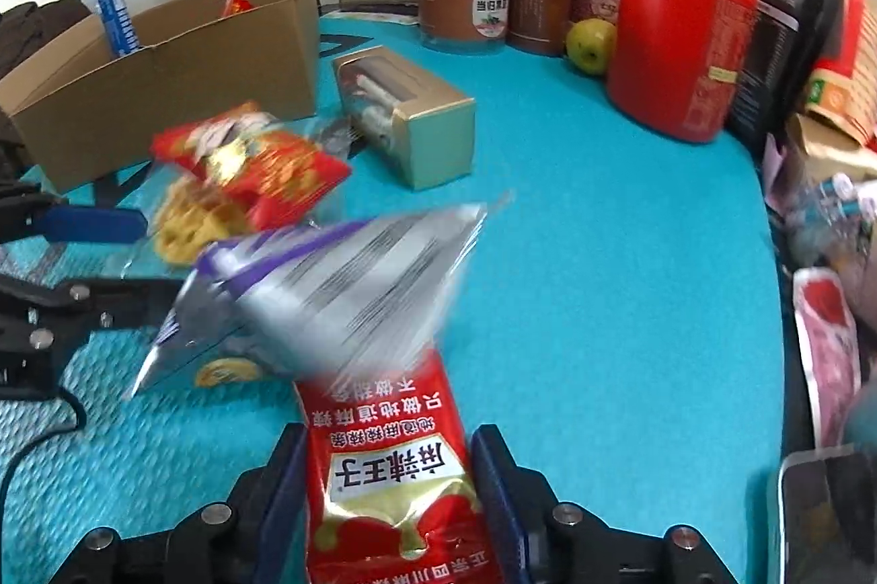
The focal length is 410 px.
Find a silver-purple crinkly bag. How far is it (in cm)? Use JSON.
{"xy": [334, 296], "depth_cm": 9.5}
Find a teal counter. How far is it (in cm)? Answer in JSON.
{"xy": [603, 282], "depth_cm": 15.9}
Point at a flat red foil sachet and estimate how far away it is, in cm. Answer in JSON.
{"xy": [398, 504], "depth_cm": 10.4}
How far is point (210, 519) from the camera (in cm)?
7.2
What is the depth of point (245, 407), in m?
0.14
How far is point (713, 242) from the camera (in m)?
0.17
